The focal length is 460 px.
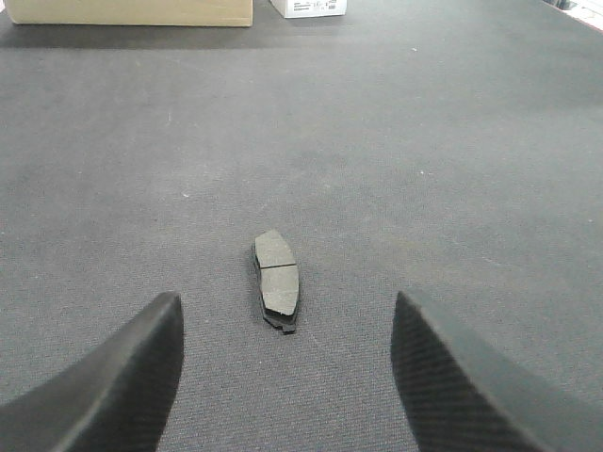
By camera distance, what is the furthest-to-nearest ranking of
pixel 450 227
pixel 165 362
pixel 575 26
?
1. pixel 575 26
2. pixel 450 227
3. pixel 165 362

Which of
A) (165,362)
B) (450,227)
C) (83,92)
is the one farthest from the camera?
(83,92)

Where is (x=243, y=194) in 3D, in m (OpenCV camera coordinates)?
(-0.053, -0.013, 0.511)

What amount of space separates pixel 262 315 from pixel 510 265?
240 millimetres

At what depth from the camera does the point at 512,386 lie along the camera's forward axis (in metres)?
0.080

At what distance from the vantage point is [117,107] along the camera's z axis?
25.79 inches

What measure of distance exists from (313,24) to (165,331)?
96.2 centimetres

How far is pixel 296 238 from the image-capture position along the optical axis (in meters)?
0.459

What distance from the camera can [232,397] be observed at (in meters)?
0.329

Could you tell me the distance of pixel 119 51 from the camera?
32.20 inches

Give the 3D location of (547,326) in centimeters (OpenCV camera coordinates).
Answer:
(21.2, 10.0, 39.0)

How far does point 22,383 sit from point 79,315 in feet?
0.206

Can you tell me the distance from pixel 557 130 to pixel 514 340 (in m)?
0.400

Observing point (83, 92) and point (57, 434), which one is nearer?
point (57, 434)

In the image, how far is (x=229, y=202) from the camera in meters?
0.497

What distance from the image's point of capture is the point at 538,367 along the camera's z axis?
14.14 inches

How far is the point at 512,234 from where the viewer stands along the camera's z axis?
47.7 centimetres

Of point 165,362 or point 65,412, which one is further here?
point 165,362

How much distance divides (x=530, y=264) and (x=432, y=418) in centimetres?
40.1

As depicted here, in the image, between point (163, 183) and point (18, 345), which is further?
point (163, 183)

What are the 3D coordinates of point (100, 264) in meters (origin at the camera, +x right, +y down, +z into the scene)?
(-0.173, 0.052, 0.421)

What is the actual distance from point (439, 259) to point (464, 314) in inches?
2.59

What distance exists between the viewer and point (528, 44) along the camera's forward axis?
3.060 feet
